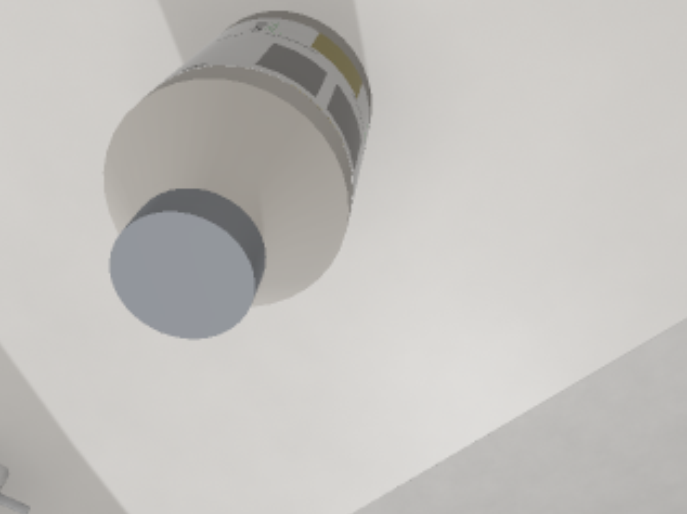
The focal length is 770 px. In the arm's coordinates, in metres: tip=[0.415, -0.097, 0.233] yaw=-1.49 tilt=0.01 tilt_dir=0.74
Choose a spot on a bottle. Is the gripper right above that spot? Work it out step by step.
Bottle: at (237, 174)
Going straight down, the gripper lands at: (405, 92)
Error right in the picture ≈ -0.034 m
Error up in the picture ≈ 0.013 m (as if seen from straight overhead; perspective puts the point's pixel below the landing spot)
Picture right, in the arm's axes = (cos(yaw), sin(yaw)) = (cos(-1.49), sin(-1.49)) = (0.081, -0.997)
Picture up, in the arm's axes = (-sin(yaw), cos(yaw)) = (0.997, 0.081)
Move = error right × picture right + error up × picture up = -0.034 × (0.081, -0.997) + 0.013 × (0.997, 0.081) = (0.010, 0.035) m
Goal = tip + move = (0.415, -0.097) + (0.010, 0.035) = (0.425, -0.062) m
Length of the move = √(0.010² + 0.035²) = 0.036 m
Lined up (within 0.02 m)? 0.036 ≥ 0.02, so no
